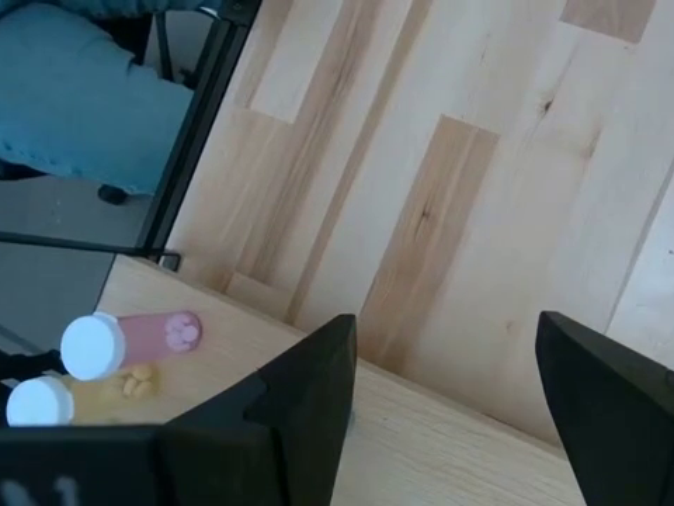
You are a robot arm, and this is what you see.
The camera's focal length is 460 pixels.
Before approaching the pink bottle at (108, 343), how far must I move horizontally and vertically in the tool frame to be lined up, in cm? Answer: left by 13.5 centimetres; down by 4.5 centimetres
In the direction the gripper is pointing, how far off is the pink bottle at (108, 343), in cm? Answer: 6.8 centimetres
